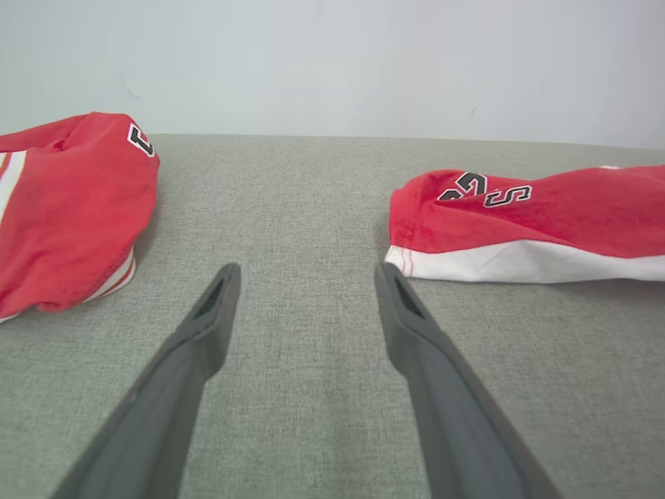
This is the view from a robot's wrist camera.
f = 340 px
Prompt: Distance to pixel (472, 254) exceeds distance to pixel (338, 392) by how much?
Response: 2.0 inches

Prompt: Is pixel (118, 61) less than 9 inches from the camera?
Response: Nope

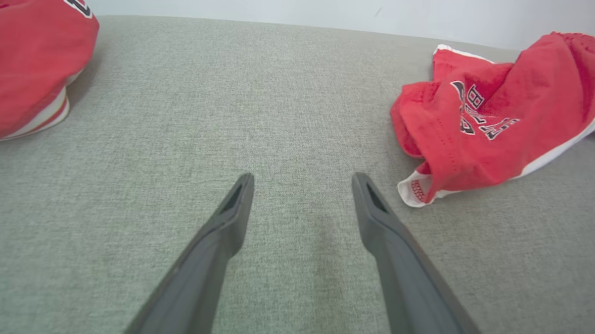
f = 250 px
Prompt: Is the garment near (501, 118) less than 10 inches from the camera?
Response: Yep

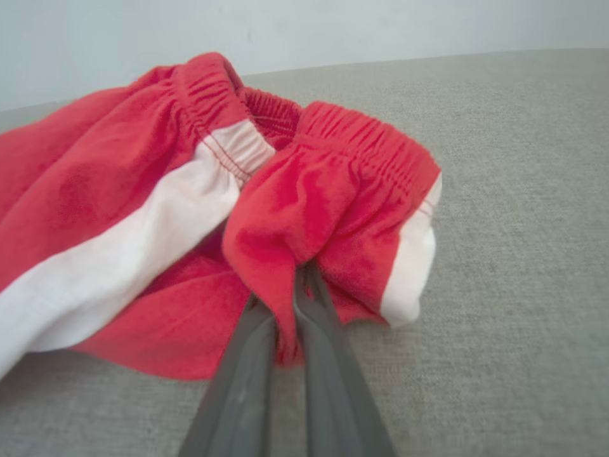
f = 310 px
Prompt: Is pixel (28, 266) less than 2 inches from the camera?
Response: Nope

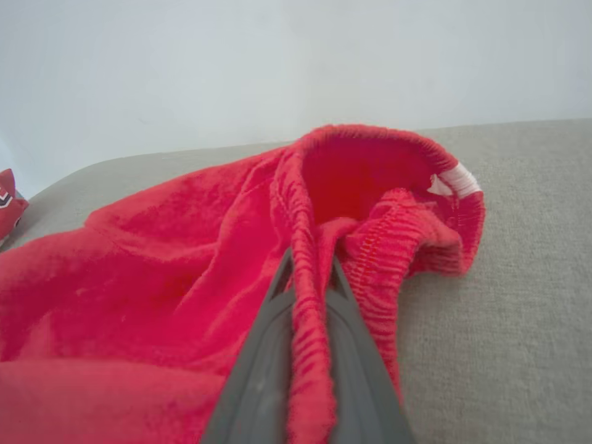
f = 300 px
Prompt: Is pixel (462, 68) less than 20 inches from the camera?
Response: Yep

